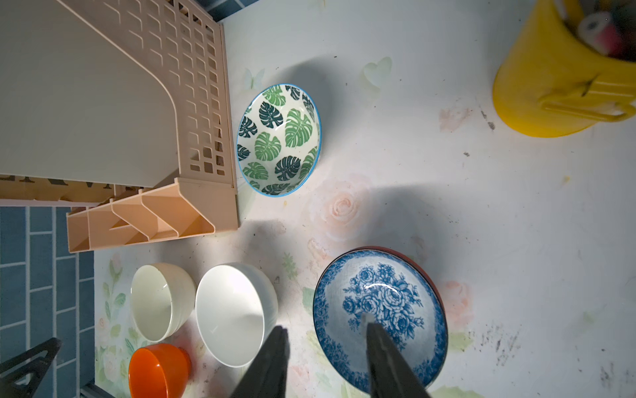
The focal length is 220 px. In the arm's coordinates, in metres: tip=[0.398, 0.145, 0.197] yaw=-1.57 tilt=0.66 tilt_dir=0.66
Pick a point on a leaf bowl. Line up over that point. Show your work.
Leaf bowl: pixel (279, 138)
Spot straight below the gripper: (384, 265)
Gap right in the picture ≈ -0.150 m
Gap up in the picture ≈ 0.148 m
Picture right, in the arm's axes = (cos(yaw), sin(yaw)) = (cos(-1.57), sin(-1.57)) = (0.001, -1.000)
Picture up, in the arm's axes = (-sin(yaw), cos(yaw)) = (1.000, 0.001)
Move = gap right × picture right + gap up × picture up = -0.150 × (0.001, -1.000) + 0.148 × (1.000, 0.001) = (0.148, 0.150) m
New position = tip + move = (0.398, 0.145) + (0.148, 0.150) = (0.546, 0.295) m
Length of the move = √(0.148² + 0.150²) = 0.211 m
Lined up before moving (within 0.02 m)? 0.211 ≥ 0.02, so no
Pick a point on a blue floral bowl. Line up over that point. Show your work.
Blue floral bowl: pixel (372, 281)
Spot straight below the gripper: (384, 265)
Gap right in the picture ≈ -0.014 m
Gap up in the picture ≈ -0.019 m
Picture right, in the arm's axes = (cos(yaw), sin(yaw)) = (cos(-1.57), sin(-1.57)) = (0.001, -1.000)
Picture up, in the arm's axes = (-sin(yaw), cos(yaw)) = (1.000, 0.001)
Move = gap right × picture right + gap up × picture up = -0.014 × (0.001, -1.000) + (-0.019) × (1.000, 0.001) = (-0.019, 0.014) m
New position = tip + move = (0.398, 0.145) + (-0.019, 0.014) = (0.379, 0.159) m
Length of the move = √((-0.019)² + 0.014²) = 0.024 m
Lined up before moving (within 0.02 m)? 0.024 ≥ 0.02, so no
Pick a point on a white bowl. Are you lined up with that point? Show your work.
White bowl: pixel (237, 303)
Spot straight below the gripper: (384, 265)
Gap right in the picture ≈ -0.216 m
Gap up in the picture ≈ -0.076 m
Picture right, in the arm's axes = (cos(yaw), sin(yaw)) = (cos(-1.57), sin(-1.57)) = (0.001, -1.000)
Picture up, in the arm's axes = (-sin(yaw), cos(yaw)) = (1.000, 0.001)
Move = gap right × picture right + gap up × picture up = -0.216 × (0.001, -1.000) + (-0.076) × (1.000, 0.001) = (-0.076, 0.216) m
New position = tip + move = (0.398, 0.145) + (-0.076, 0.216) = (0.322, 0.361) m
Length of the move = √((-0.076)² + 0.216²) = 0.229 m
Lined up (within 0.02 m)? 0.229 ≥ 0.02, so no
